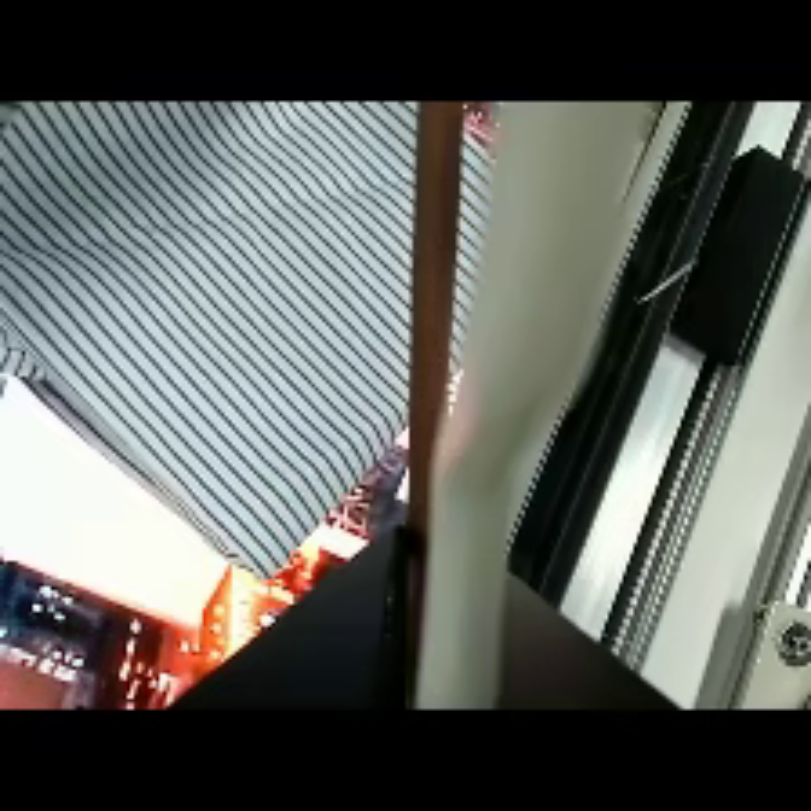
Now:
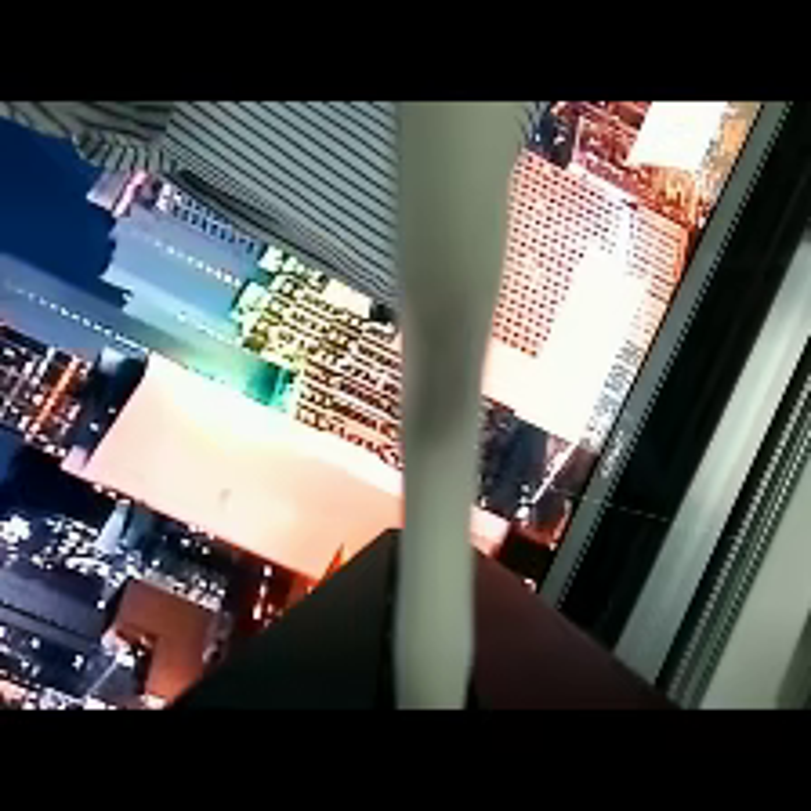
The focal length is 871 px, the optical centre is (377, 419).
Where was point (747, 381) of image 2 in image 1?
[614, 494]
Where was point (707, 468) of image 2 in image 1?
[578, 583]
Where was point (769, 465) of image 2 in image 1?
[637, 578]
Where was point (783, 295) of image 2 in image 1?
[646, 407]
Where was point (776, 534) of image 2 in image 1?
[647, 649]
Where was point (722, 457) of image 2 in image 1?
[592, 571]
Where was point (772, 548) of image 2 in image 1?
[644, 664]
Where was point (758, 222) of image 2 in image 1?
[620, 336]
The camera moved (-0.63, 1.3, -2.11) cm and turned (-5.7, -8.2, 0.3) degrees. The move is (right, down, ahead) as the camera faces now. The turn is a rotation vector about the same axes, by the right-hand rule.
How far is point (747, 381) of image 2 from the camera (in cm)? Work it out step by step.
In image 1: (614, 494)
Lens distortion: small
Without the rotation = (614, 494) rotated by (5.7, 8.2, -0.3) degrees = (753, 407)
Disparity in y = 407 − 381 = 26 px
Pixels from centre = 407 − 419 = -12 px
Depth = (focal length × move down − pixels from centre × move ahead) / disparity = (871 × 1.3 − (-12) × (-2.11)) / 26 = (1132.3 − 25.32) / 26 = 1106.98 / 26 = 42.6 cm
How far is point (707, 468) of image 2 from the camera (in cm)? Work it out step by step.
In image 1: (578, 583)
Lens distortion: small
Without the rotation = (578, 583) rotated by (5.7, 8.2, -0.3) degrees = (712, 498)
Disparity in y = 498 − 468 = 30 px
Pixels from centre = 498 − 419 = 79 px
Depth = (focal length × move down − pixels from centre × move ahead) / disparity = (871 × 1.3 − 79 × (-2.11)) / 30 = (1132.3 − (-166.69)) / 30 = 1298.99 / 30 = 43.3 cm
